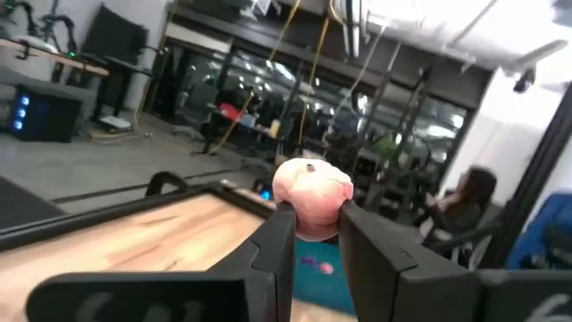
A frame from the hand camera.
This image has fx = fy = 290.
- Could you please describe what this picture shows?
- A black gripper holds a rounded pink object above a wooden surface with a dark border, with a blurred workspace containing equipment and a seated person in the background.
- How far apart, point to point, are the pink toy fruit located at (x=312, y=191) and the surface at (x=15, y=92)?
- 3.62 m
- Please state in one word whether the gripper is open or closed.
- Closed
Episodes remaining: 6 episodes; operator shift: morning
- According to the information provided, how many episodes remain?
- 6 episodes
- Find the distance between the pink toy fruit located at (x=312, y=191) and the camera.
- 0.11 m
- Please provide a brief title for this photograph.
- Robot gripper holding a pink object
